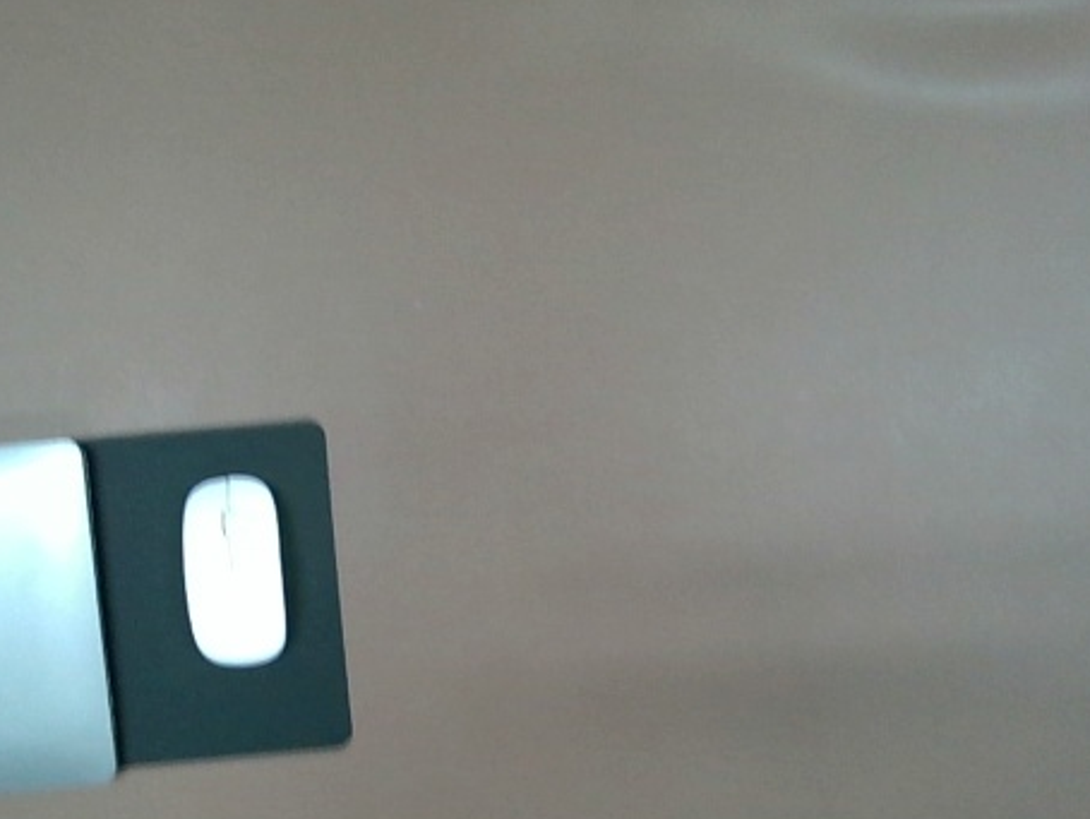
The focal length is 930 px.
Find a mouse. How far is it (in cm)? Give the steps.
Pixel: (234, 565)
Edge pixels: (225, 477), (241, 666)
Size in pixels = sqrt((241 - 225)**2 + (666 - 477)**2) = 190 px
Physical size ~ 11.9 cm
Depth = focal length * physical size / size in pixels = 930 * 11.9 / 190 = 58.2 cm
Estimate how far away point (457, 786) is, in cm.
59.7
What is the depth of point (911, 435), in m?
0.602
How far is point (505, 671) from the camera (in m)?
0.595
